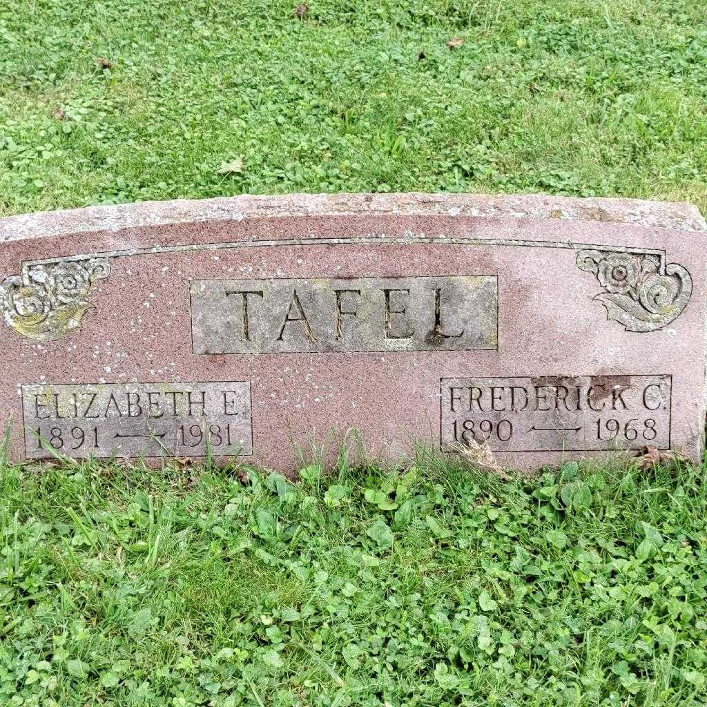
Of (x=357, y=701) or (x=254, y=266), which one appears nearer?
(x=357, y=701)

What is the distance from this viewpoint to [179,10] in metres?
6.50

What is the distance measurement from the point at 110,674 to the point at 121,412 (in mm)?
1169

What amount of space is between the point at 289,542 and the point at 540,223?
154cm

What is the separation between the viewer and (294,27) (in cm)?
632

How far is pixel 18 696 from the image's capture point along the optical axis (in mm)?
2531

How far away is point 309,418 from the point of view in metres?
3.50

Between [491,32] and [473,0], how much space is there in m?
0.45

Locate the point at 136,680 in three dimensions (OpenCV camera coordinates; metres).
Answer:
(-0.67, 1.01, 2.62)

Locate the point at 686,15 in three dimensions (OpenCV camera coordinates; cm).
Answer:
(256, -260, 655)

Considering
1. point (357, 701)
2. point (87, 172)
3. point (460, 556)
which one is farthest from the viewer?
point (87, 172)

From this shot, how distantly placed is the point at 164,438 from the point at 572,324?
1.72m

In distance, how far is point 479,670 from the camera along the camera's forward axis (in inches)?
104

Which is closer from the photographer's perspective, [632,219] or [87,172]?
[632,219]

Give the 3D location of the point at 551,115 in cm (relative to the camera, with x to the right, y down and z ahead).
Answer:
(125, -150, 540)

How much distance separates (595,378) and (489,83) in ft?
9.76

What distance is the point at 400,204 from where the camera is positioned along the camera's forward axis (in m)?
3.36

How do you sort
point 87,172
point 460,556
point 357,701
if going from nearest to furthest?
point 357,701
point 460,556
point 87,172

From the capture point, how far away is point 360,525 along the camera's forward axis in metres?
3.23

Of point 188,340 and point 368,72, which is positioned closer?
point 188,340

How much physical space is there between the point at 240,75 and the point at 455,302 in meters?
3.18

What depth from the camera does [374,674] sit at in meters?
2.67

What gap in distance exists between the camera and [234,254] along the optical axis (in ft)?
10.9
